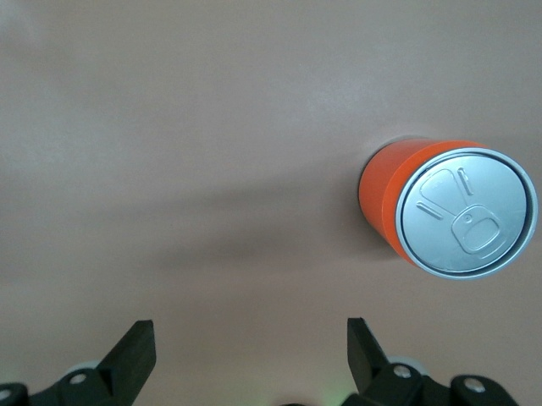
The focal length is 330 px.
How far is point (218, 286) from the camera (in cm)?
65.8
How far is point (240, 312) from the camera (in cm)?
66.7
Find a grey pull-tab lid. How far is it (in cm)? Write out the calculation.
Position in the image: (467, 206)
Edges: (467, 148), (467, 277)
Span in pixels = 277 - 148 = 129 px
Real span: about 16.2 cm
Distance from the camera = focal length * real span / span in pixels = 330 * 16.2 / 129 = 41.4 cm
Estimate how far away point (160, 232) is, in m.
0.643
